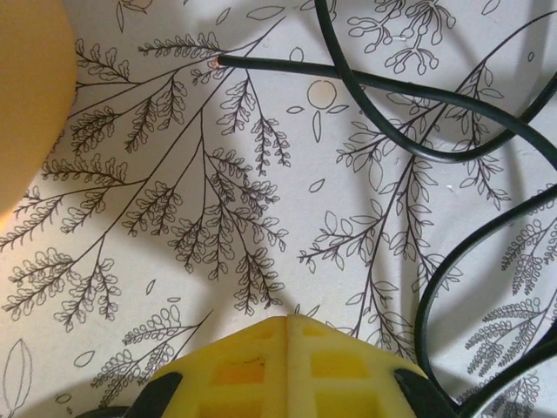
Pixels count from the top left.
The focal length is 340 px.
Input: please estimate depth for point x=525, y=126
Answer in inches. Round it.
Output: About 4 in.
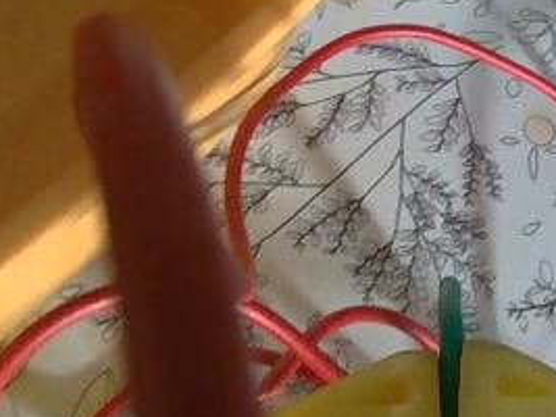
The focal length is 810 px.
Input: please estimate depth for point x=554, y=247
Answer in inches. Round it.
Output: About 8 in.
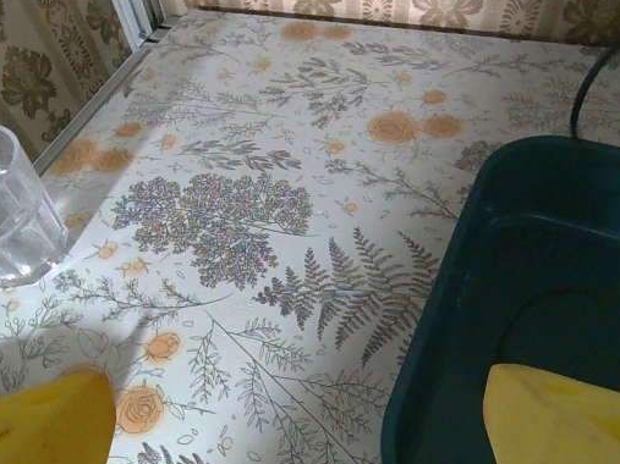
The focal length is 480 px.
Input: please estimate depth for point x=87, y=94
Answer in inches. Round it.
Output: About 21 in.
